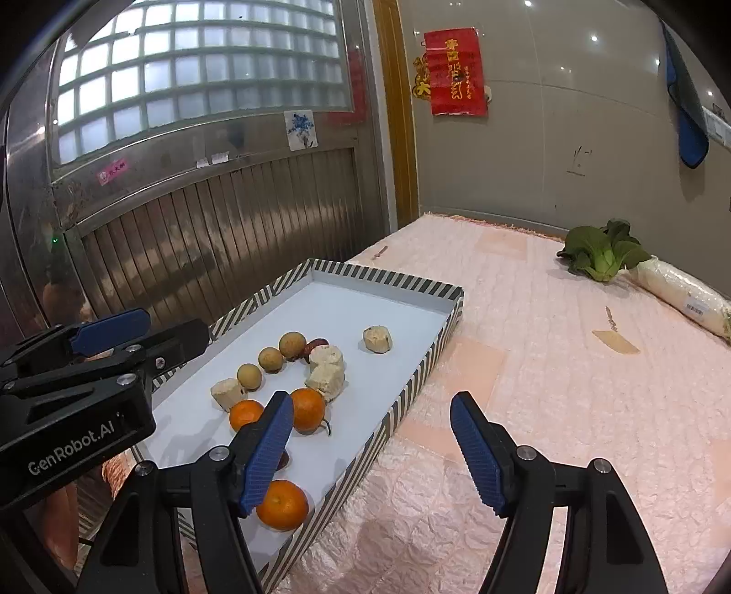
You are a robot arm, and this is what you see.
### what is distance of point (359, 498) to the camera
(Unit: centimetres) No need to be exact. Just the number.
16

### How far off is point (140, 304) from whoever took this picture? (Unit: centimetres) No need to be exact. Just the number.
31

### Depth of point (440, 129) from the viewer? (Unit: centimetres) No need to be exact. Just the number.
64

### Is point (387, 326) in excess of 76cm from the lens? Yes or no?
no

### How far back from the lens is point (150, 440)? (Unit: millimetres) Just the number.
199

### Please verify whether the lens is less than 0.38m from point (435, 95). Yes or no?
no

